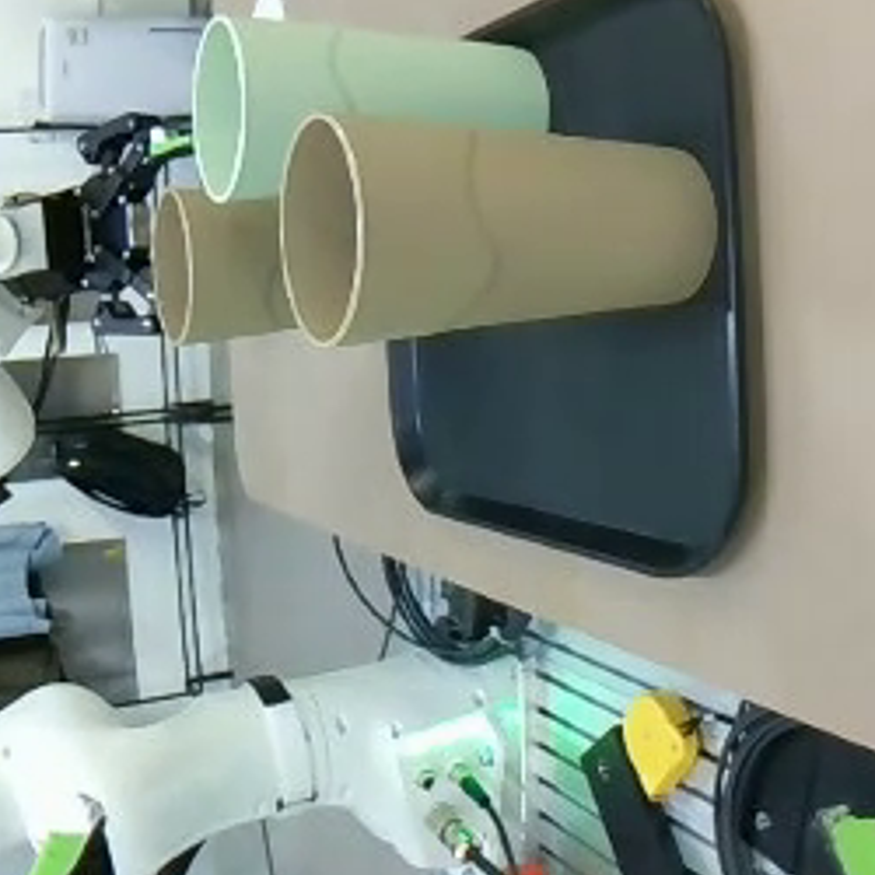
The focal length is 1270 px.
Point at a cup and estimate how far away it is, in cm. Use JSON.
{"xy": [264, 71], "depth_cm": 52.2}
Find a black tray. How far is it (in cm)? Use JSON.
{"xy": [589, 432], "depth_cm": 60.2}
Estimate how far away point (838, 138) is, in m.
0.426
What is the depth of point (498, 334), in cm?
67.6
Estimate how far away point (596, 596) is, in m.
0.610
